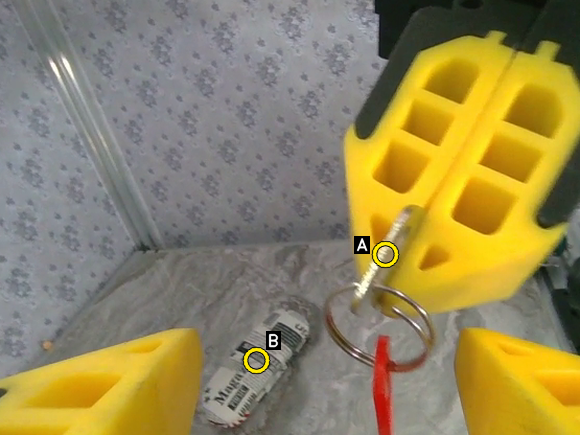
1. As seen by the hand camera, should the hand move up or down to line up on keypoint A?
Up
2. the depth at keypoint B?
479 mm
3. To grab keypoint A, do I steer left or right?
Right
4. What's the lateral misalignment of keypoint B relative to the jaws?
Left by 81 mm
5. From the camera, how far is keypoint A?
77 mm
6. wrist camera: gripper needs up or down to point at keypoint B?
Down
